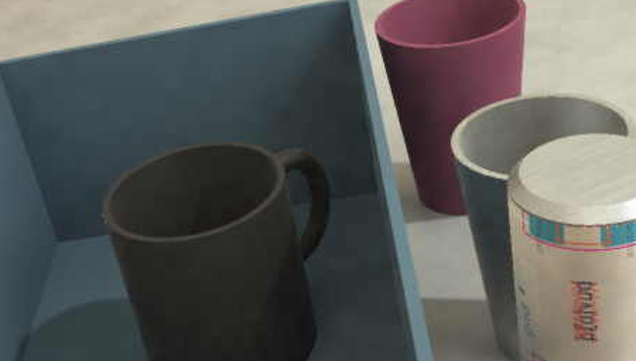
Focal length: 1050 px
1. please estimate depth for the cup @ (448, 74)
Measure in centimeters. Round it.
52 centimetres
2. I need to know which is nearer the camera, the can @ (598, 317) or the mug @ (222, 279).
the can
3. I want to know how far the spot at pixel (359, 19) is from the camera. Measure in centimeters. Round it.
52 centimetres
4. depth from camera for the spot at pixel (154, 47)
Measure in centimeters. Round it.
55 centimetres
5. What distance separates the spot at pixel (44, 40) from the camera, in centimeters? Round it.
92 centimetres
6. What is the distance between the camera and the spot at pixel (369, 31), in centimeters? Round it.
81 centimetres
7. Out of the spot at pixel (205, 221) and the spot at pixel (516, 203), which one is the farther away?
the spot at pixel (205, 221)
